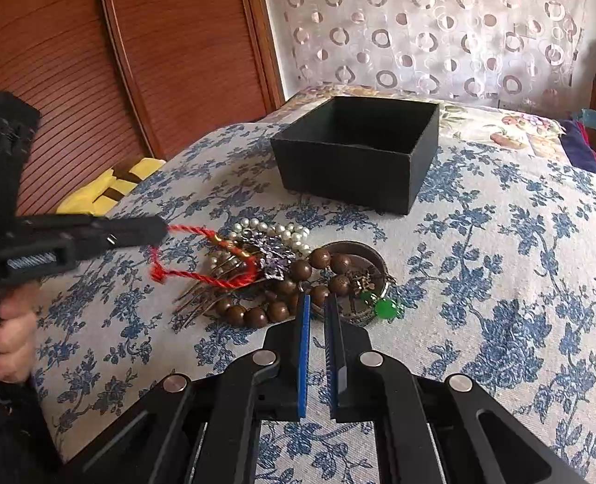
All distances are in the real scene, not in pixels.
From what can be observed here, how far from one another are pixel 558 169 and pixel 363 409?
1.120 ft

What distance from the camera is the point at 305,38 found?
1.83m

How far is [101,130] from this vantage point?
70.9 cm

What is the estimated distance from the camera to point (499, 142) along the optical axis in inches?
31.70

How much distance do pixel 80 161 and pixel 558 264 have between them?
3.467ft

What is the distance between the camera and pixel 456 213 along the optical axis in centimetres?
21.1

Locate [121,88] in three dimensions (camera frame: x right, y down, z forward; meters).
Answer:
(-0.597, -0.498, 0.715)

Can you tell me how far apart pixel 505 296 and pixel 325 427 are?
0.14 meters

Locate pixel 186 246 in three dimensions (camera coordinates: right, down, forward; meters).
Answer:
(-0.104, 0.005, 0.252)

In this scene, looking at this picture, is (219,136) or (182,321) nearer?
(182,321)

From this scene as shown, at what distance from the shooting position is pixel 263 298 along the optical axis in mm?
192

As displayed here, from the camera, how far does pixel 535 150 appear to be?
729 millimetres

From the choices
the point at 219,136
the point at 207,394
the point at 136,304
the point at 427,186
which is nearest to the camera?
the point at 207,394

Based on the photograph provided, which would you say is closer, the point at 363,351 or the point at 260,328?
the point at 363,351

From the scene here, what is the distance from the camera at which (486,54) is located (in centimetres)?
128.4

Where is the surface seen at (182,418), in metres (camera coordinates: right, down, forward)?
(-0.031, 0.046, 0.060)

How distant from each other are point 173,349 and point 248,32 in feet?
4.62

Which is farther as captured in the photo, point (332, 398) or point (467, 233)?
point (467, 233)

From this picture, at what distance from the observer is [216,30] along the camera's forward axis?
934mm

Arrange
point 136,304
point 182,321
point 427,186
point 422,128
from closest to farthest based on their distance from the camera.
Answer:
point 182,321 < point 136,304 < point 427,186 < point 422,128

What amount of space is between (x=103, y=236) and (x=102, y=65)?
35.20 inches

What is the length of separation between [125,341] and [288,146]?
212 millimetres

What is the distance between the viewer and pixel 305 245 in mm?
216
